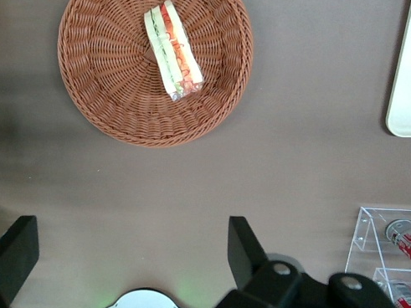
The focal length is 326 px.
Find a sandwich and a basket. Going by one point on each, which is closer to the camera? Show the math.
Sandwich: at (172, 51), depth ≈ 44.9 cm
Basket: at (103, 51), depth ≈ 53.6 cm
Compare the depths: 44.9 < 53.6
Closer to the camera: sandwich
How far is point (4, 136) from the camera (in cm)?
60.0
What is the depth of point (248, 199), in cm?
61.7
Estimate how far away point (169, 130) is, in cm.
54.3
